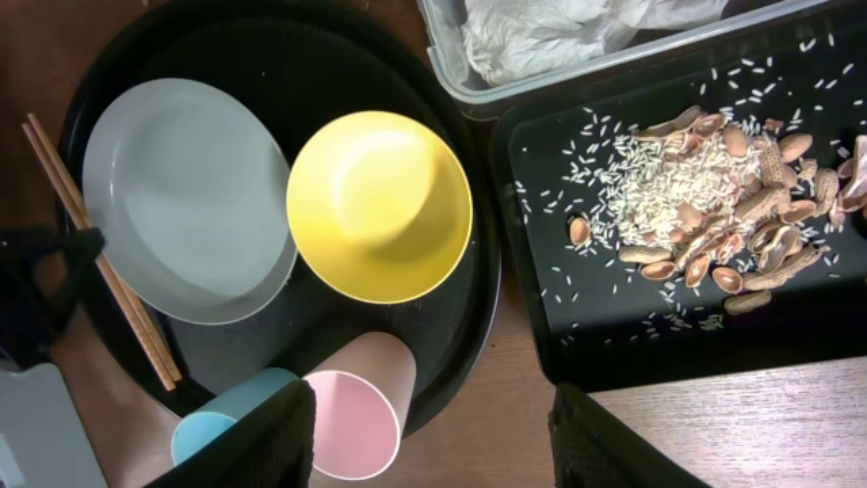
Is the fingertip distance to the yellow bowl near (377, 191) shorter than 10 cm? no
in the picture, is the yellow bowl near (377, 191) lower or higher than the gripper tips higher
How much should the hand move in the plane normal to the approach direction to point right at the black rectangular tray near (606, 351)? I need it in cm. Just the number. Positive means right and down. 12.4, 12.8
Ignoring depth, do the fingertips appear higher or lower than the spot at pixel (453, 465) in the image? higher
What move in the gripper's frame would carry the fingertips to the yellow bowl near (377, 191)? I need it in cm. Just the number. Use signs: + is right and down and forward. -3.9, 2.6, 22.7
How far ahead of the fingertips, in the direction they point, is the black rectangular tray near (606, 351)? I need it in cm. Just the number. 18.0
